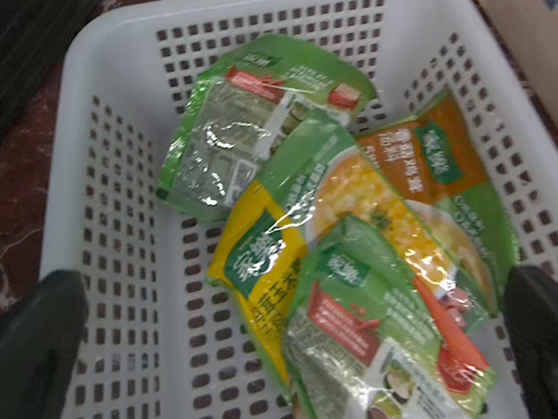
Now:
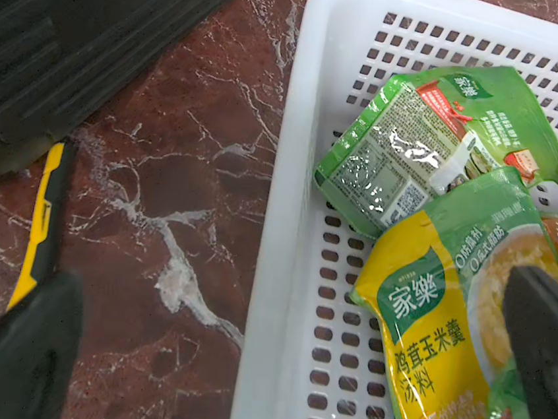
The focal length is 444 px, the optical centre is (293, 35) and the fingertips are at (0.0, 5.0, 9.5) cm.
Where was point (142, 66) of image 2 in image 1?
out of view
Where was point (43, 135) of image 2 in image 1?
out of view
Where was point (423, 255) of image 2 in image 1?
[258, 219]
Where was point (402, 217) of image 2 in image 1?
[240, 193]
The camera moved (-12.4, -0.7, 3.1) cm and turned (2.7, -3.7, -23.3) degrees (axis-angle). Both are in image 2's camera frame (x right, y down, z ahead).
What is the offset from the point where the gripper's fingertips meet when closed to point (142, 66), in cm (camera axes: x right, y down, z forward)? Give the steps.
Same point in image 1: out of view, so can't triangulate
Depth by eye ≈ 28.8 cm
Right of the camera = (x - centre x) · depth / focal length = (142 - 293) · 28.8 / 444 = -9.8 cm
Down from the camera = (y - centre y) · depth / focal length = (66 - 35) · 28.8 / 444 = 2.0 cm
From the fingertips = (right, down, depth) - fingertips = (-9.8, 2.0, 28.8) - (0.0, 5.0, 9.5) = (-9.8, -3.0, 19.3) cm
Is that point where the fingertips would close? no
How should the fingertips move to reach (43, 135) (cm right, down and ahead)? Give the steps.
Same point in image 1: out of view, so can't triangulate
Depth by eye ≈ 23.7 cm
Right of the camera ≈ -13.4 cm
Down from the camera ≈ 5.0 cm
From the fingertips = (right, down, depth) - fingertips = (-13.4, 5.0, 23.7) - (0.0, 5.0, 9.5) = (-13.4, 0.0, 14.2) cm
Is that point where the fingertips would close? no
